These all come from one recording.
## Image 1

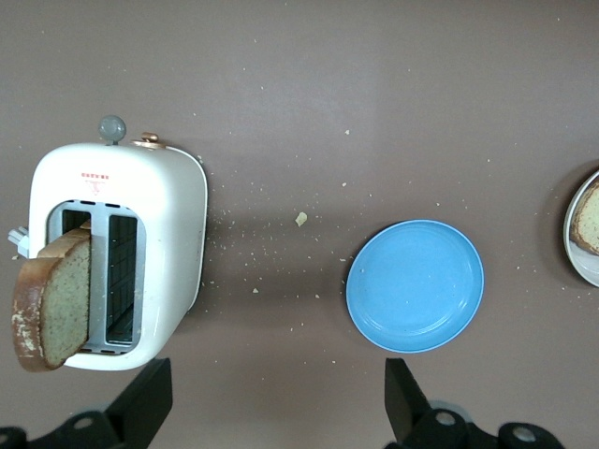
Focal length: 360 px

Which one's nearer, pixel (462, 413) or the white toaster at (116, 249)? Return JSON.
{"result": "white toaster at (116, 249)"}

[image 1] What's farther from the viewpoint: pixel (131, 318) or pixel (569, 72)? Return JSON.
{"result": "pixel (569, 72)"}

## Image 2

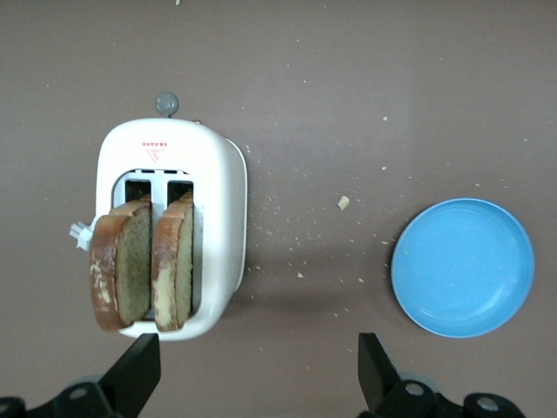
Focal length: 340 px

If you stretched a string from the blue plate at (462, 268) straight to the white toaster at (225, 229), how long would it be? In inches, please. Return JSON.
{"result_in": 14.2}

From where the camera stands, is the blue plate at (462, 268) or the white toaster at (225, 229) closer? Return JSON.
{"result": "white toaster"}

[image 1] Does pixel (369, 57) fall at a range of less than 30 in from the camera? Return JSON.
{"result": true}

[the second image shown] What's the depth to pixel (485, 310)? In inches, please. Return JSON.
{"result_in": 19.2}

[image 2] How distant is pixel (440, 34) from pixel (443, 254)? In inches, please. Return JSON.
{"result_in": 12.2}

